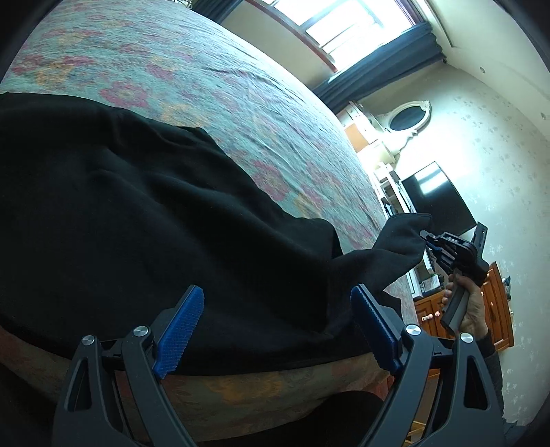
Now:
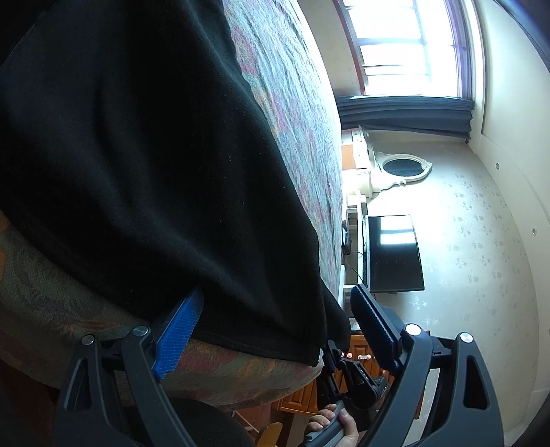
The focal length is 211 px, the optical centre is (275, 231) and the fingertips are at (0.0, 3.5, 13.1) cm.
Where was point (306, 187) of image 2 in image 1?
[351, 227]
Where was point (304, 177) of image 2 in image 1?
[346, 221]
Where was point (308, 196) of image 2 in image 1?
[355, 232]
